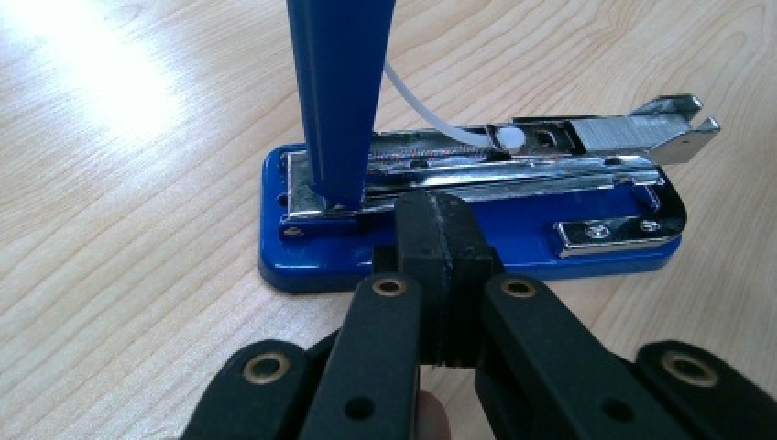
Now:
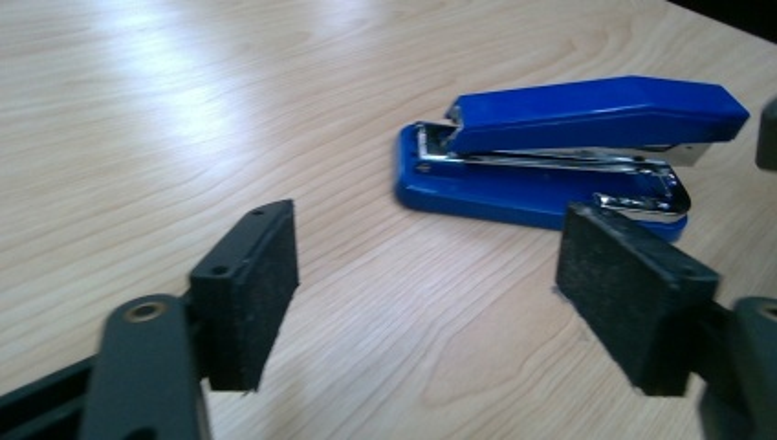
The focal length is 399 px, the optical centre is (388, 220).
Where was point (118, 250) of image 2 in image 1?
out of view
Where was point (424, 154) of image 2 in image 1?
[291, 210]
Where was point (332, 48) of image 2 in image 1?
[176, 26]
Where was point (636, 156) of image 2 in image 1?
[610, 159]
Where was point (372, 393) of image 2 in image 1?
out of view
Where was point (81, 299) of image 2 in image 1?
out of view
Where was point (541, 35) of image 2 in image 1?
out of view
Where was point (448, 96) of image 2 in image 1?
hidden
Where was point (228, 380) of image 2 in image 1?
on the gripper
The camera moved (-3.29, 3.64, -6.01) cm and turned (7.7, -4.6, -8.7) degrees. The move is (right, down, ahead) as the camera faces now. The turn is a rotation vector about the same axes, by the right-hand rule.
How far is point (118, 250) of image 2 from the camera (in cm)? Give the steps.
Same point in image 1: out of view, so can't triangulate
Depth ≈ 14.1 cm
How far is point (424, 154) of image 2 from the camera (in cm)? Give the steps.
Same point in image 1: (291, 210)
Lens distortion: small
Without the rotation = (291, 210) rotated by (-7.7, 4.6, 8.7) degrees = (323, 251)
Shift in x = 323 − 424 = -101 px
Pixels from centre = 323 − 388 = -65 px
Depth = (focal length × move right − pixels from centre × move ahead) ÷ shift = (399 × (-3.29) − (-65) × (-6.01)) ÷ (-101) = (-1312.71 − 390.65) ÷ (-101) = -1703.36 ÷ (-101) = 16.9 cm
